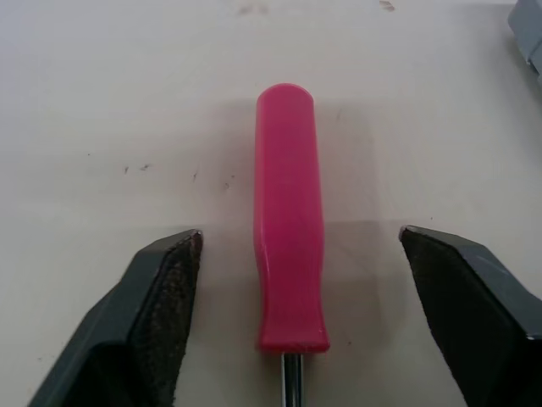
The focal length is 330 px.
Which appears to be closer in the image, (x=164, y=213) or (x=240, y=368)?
(x=240, y=368)

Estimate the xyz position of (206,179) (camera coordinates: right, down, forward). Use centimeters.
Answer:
(-2.3, -0.9, 11.5)

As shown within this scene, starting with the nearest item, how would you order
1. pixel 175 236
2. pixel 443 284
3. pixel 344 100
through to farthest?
1. pixel 443 284
2. pixel 175 236
3. pixel 344 100

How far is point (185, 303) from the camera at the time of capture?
0.086 metres

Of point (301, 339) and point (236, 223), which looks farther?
point (236, 223)

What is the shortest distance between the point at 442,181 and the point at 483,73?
0.060 m

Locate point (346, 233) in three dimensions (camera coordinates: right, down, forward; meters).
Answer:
(0.024, 0.009, 0.107)

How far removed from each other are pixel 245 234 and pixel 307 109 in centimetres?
4.5

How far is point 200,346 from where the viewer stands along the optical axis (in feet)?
0.291

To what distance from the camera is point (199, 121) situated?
0.124 meters

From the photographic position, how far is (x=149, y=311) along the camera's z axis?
0.202 feet

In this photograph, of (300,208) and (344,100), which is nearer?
(300,208)

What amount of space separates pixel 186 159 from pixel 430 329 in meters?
0.093

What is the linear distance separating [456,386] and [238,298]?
0.062 meters

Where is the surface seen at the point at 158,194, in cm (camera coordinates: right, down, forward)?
(-3.9, -0.4, 11.2)

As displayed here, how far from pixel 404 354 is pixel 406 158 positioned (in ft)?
0.214

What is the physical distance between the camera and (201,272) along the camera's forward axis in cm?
9.9

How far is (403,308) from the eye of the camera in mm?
95

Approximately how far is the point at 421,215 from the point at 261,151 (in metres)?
0.057

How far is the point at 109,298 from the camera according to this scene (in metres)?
0.063

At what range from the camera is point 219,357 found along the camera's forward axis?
88mm

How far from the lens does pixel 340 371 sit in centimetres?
8.8

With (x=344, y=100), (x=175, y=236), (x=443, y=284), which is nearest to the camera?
(x=443, y=284)
